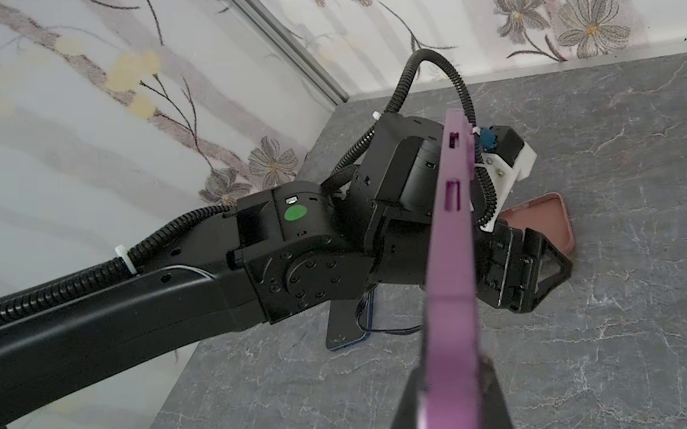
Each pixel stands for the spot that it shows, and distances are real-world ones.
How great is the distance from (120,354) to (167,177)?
57.1cm

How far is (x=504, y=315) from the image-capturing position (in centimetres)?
43.8

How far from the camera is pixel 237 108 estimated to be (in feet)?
2.903

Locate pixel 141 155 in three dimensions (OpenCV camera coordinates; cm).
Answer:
(-32.1, -10.1, 80.4)

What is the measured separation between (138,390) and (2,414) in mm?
576

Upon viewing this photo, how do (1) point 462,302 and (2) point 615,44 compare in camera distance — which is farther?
(2) point 615,44

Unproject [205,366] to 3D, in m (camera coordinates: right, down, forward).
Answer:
(-0.204, 0.220, 0.788)

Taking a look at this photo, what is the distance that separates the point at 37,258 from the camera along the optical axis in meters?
0.745

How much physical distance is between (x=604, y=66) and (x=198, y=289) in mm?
523

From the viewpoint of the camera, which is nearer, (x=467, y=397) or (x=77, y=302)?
(x=467, y=397)

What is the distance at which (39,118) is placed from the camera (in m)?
0.722

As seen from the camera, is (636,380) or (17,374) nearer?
(17,374)

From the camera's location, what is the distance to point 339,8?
0.752 meters

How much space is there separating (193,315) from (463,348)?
253 millimetres

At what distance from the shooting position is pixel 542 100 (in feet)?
1.762

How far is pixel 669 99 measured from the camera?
40.0 centimetres

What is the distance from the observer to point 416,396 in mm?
83

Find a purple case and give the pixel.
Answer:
[448, 247]
